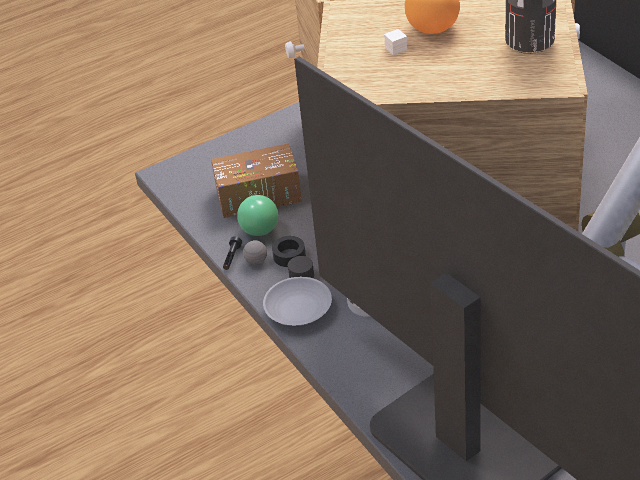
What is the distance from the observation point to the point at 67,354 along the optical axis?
10.118 feet

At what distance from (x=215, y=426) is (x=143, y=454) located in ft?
0.572

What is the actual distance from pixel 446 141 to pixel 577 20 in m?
0.707

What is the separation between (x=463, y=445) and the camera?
60.67 inches

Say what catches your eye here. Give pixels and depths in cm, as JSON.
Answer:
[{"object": "ball", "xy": [255, 252], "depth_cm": 185.3}, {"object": "monitor", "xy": [473, 302], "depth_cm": 138.5}]

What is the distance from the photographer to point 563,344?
130.4 centimetres

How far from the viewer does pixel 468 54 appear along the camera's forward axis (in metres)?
1.676

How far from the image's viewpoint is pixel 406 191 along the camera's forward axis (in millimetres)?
1411

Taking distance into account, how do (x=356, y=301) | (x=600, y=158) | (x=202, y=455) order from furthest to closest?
(x=202, y=455) > (x=600, y=158) > (x=356, y=301)

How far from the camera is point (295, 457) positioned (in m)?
2.784

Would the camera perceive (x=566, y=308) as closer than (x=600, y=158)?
Yes

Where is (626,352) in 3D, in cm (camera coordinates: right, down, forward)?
(29.9, 11.0, 122.2)

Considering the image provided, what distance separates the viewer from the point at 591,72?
2.174m

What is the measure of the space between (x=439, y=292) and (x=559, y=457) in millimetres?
234

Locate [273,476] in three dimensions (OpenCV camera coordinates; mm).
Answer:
(-102, 520, 2750)

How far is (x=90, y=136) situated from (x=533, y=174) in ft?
7.601

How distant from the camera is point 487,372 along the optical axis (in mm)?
1461

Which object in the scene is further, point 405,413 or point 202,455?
point 202,455
